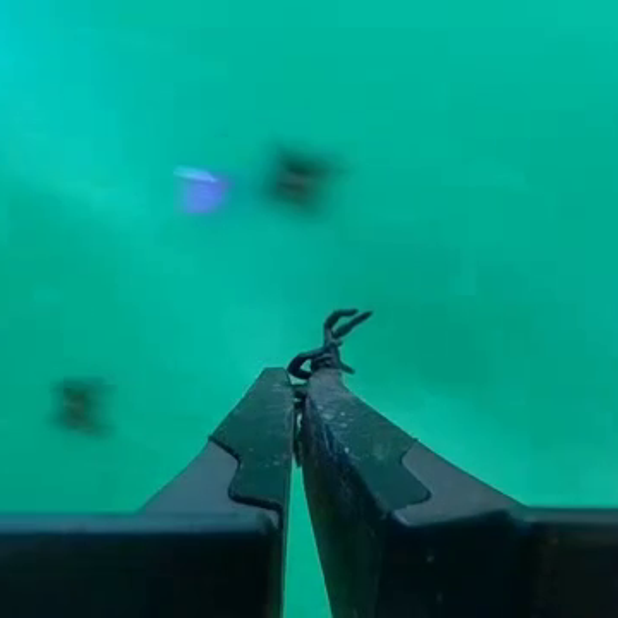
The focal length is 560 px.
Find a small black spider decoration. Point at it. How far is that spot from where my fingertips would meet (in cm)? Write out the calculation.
Where the fingertips would meet: pixel (307, 402), depth ~ 10.9 cm
Small black spider decoration: pixel (78, 392), depth ~ 26.3 cm
Ahead = object depth - fingertip depth = 26.3 - 10.9 = 15.4 cm
Right of the fingertips ~ -9.3 cm
Down from the fingertips ~ 2.2 cm
Straight-line distance = sqrt(ahead**2 + right**2 + down**2) = sqrt(15.4**2 + (-9.3)**2 + 2.2**2) = 18.1 cm
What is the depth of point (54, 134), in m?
0.268
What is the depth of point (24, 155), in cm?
27.4
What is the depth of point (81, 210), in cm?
26.2
